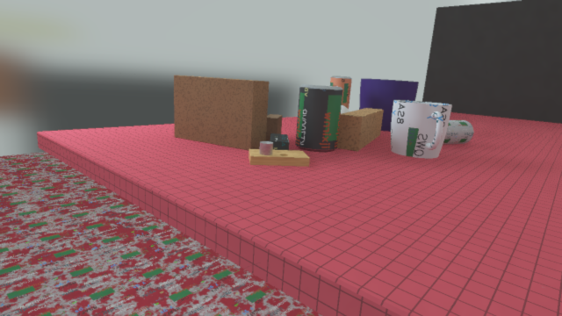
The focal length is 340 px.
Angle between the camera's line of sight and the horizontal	13°
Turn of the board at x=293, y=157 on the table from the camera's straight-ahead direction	81°
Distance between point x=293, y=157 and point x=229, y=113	0.15 metres
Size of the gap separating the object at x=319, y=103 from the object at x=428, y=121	0.10 metres
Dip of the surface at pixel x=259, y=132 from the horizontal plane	90°
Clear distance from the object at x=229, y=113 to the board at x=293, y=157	0.04 metres
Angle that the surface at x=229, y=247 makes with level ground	90°
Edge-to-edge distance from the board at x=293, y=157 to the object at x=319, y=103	0.06 metres
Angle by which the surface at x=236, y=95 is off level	90°
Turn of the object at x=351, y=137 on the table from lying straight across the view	65°
